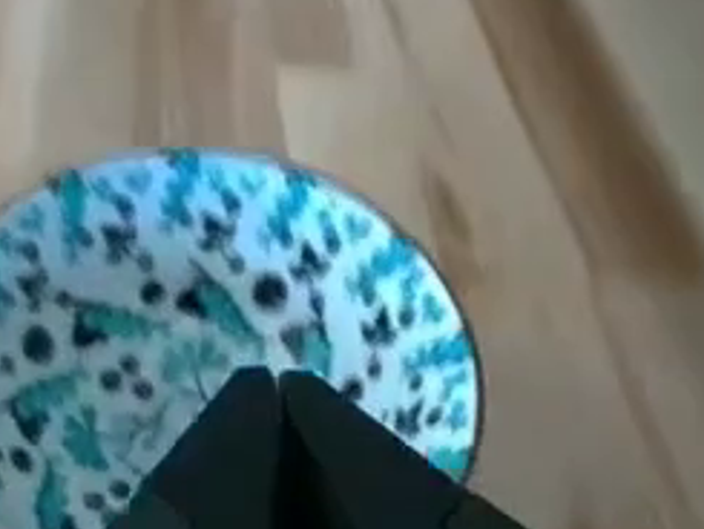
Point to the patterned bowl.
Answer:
[193, 349]

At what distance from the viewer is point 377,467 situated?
0.08 metres

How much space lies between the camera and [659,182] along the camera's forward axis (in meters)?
0.31

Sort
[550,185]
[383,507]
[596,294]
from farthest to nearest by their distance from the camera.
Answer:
[550,185] > [596,294] > [383,507]

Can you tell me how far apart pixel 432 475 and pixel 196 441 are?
0.068 feet

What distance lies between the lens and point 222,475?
7.6 centimetres

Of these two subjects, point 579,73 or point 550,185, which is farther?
point 579,73

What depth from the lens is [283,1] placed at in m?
0.34

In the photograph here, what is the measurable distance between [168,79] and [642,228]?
155 mm

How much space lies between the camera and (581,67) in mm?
340

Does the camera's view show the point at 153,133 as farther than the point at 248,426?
Yes

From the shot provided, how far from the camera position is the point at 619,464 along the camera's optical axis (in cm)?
24.5

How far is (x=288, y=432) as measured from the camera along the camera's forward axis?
8.9 cm

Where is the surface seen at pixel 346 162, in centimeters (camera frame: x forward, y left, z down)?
(29.2, 0.3, -3.2)

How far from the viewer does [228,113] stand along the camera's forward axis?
11.65 inches

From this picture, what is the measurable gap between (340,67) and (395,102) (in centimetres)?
2.3

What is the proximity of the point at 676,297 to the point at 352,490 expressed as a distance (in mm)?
225

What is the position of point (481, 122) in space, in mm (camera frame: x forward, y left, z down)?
(315, -41, -47)
